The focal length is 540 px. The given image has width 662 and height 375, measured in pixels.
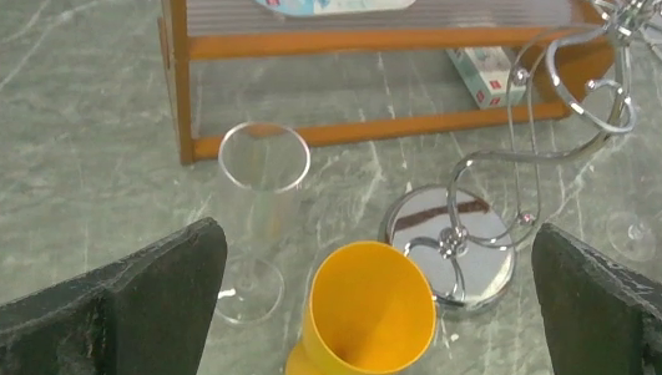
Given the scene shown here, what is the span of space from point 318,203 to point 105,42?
30.5 centimetres

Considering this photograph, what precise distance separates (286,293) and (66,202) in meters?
0.21

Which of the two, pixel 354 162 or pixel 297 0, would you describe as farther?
pixel 354 162

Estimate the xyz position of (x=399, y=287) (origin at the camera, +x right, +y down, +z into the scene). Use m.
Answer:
(0.048, 0.069, 0.372)

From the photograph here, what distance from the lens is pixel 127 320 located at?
0.336ft

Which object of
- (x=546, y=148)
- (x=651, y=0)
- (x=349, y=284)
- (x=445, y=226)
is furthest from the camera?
(x=546, y=148)

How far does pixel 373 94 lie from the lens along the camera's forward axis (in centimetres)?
66.0

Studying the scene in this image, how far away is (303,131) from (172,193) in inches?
5.80

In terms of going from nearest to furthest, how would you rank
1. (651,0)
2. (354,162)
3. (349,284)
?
1. (651,0)
2. (349,284)
3. (354,162)

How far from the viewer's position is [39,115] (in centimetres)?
56.3

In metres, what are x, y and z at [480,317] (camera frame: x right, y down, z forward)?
(0.149, 0.129, 0.524)

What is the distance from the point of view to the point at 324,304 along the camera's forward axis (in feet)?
1.25

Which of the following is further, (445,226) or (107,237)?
(445,226)

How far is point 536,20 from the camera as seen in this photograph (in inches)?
22.88

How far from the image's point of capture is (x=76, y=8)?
649 mm

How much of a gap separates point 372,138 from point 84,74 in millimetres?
315

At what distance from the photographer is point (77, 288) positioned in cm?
10.1

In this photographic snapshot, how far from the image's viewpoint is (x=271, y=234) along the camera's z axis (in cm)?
38.4

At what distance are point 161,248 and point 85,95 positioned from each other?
522 millimetres

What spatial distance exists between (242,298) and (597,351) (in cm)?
42.7

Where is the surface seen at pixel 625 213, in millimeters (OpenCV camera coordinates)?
(366, 33, 631)

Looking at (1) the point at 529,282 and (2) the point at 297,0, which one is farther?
(1) the point at 529,282

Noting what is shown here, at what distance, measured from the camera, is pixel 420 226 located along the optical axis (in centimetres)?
54.8
